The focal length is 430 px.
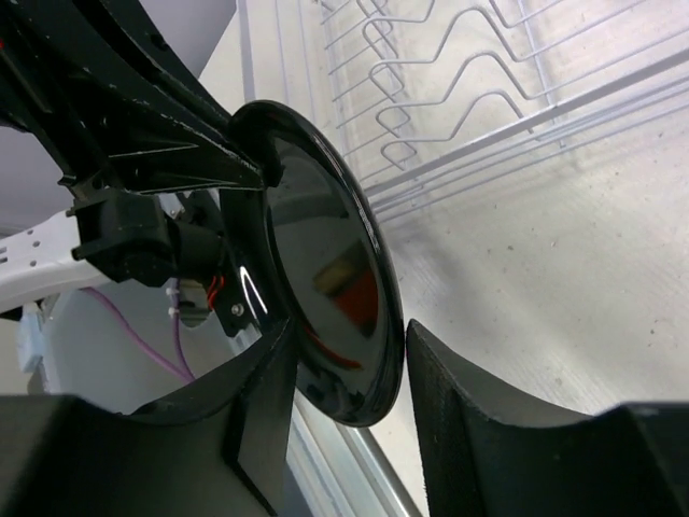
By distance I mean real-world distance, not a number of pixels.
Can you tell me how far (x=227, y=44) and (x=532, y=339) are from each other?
1.670ft

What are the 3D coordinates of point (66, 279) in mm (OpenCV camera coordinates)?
(-259, 13, 378)

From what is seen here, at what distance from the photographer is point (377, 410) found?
162 millimetres

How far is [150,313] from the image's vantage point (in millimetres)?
581

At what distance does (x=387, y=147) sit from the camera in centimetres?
37.3

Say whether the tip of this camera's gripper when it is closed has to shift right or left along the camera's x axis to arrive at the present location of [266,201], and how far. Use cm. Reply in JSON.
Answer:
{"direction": "left", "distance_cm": 4.2}

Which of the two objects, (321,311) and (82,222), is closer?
(321,311)

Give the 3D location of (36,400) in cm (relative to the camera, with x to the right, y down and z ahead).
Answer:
(-2.7, 1.1, 3.5)

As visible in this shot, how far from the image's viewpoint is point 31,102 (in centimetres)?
18.4

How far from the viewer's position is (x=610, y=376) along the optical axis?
0.836 ft

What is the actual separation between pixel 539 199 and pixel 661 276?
3.40 inches

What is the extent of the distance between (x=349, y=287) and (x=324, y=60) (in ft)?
1.098

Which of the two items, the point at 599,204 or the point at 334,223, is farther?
the point at 599,204

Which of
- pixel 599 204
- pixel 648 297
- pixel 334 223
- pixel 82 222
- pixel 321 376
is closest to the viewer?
pixel 334 223

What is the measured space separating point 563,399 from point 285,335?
0.721 ft

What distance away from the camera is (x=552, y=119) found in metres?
0.292

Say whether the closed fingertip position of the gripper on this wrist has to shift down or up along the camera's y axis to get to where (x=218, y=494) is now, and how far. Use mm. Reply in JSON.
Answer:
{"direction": "down", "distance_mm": 18}

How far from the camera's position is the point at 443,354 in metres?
0.107

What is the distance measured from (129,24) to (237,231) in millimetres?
107

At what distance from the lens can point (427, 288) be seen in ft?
1.099

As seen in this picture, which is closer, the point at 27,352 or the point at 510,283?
the point at 510,283

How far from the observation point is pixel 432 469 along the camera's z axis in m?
0.105

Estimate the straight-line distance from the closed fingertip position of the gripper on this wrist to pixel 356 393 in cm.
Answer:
4.6

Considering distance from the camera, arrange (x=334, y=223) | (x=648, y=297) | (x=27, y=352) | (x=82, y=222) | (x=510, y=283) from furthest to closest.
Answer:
1. (x=27, y=352)
2. (x=82, y=222)
3. (x=510, y=283)
4. (x=648, y=297)
5. (x=334, y=223)

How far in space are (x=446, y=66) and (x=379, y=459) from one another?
1.068 ft

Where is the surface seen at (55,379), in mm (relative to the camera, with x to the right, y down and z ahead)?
(-534, 205, 750)

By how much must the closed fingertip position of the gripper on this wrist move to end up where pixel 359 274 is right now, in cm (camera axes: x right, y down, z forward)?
(0.4, -1.4, 1.9)
